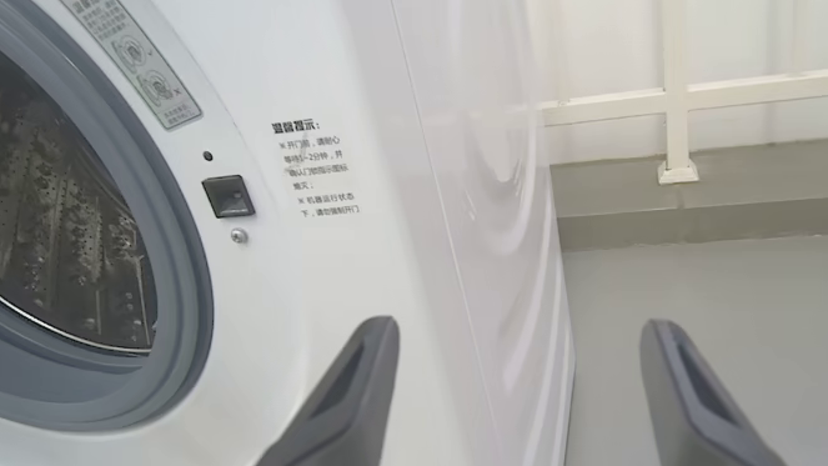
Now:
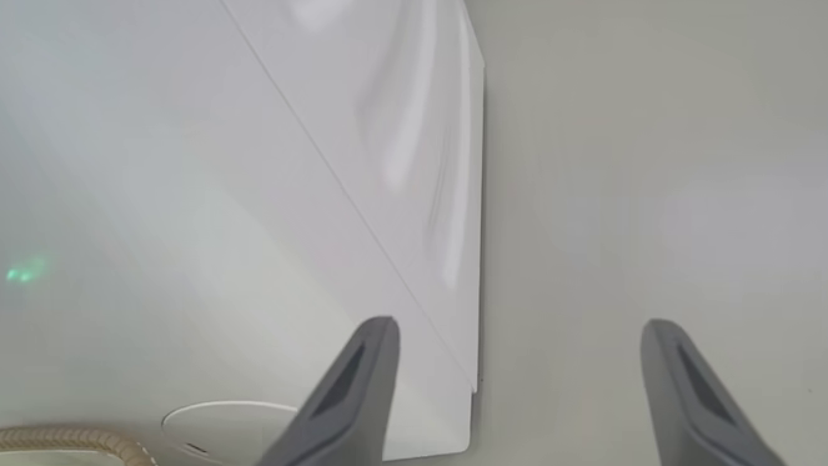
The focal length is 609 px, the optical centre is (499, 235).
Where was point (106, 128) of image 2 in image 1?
[437, 449]
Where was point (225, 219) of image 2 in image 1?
out of view
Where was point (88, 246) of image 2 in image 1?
out of view
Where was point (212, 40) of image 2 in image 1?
[482, 403]
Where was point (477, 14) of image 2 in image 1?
[573, 313]
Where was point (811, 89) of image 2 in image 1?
[827, 439]
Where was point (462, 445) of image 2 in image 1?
out of view
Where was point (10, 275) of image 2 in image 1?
out of view
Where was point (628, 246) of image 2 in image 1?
out of view
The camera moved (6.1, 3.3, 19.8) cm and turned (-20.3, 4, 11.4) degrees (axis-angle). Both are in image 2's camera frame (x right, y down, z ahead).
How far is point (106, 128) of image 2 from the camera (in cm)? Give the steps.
In image 1: (437, 449)
Lens distortion: small
Corrected for the turn = (437, 449) rotated by (20.3, -4, -11.4) degrees = (419, 239)
Shift in x = 419 - 106 = 313 px
Pixels from centre = 419 - 499 = -80 px
Depth = (focal length * move right - pixels from centre * move ahead) / shift = (609 * 6.1 - (-80) * 19.8) / 313 = (3714.9 - (-1584)) / 313 = 5298.9 / 313 = 16.9 cm
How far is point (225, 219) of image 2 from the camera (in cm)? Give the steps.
In image 1: out of view, so can't triangulate
Estimated depth ≈ 19.8 cm
